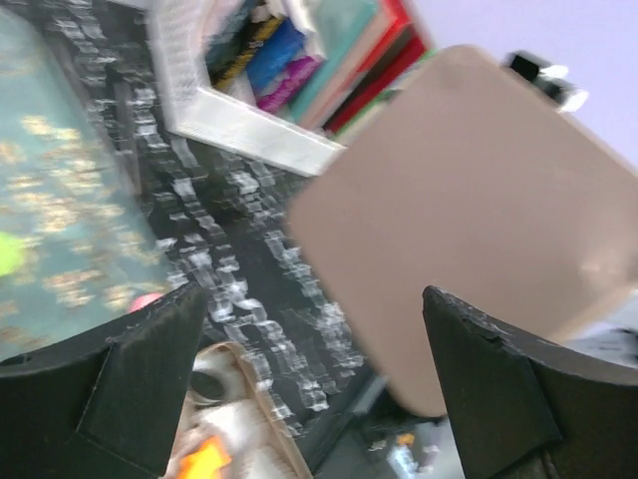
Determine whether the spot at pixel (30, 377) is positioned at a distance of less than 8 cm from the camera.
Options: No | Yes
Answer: Yes
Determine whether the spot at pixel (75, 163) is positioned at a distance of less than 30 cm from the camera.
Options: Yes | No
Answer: No
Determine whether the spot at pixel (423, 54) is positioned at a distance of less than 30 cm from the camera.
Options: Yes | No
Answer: No
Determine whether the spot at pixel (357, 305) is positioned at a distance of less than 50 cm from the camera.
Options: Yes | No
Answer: Yes
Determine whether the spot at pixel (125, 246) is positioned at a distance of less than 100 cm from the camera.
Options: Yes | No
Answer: Yes
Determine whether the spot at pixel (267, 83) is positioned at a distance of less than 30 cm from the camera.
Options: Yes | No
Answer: No
